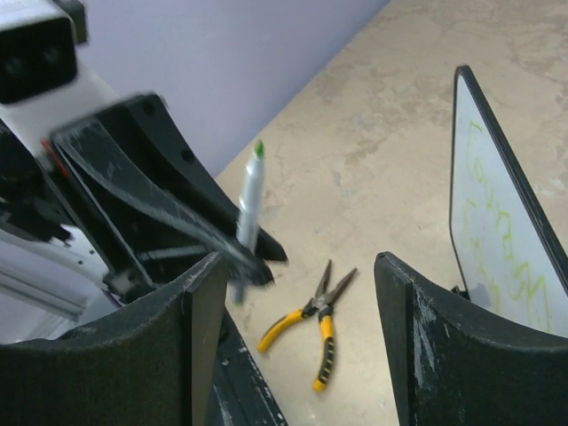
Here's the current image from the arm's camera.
(1) What's the approach-axis offset to the marker from the fingertips, in centimetres? Answer in a sentence.
Solution: For the fingertips to be even with the marker, the arm must advance 4.1 cm.
(2) Does the ray from the fingers go within 3.9 cm of the marker?
Solution: yes
(3) How far would my fingertips travel in a straight line to get to the whiteboard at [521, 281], in centimetres? Answer in a sentence.
Solution: Right now, the whiteboard is 13.5 cm from the gripper tips.
